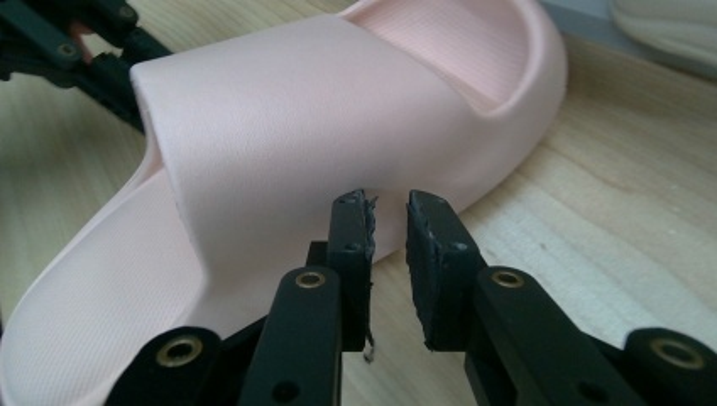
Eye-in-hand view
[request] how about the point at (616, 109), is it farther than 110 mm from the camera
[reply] yes
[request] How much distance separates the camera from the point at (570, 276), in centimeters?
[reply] 12.1
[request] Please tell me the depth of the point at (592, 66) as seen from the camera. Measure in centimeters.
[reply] 14.7
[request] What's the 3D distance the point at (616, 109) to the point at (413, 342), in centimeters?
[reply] 11.5
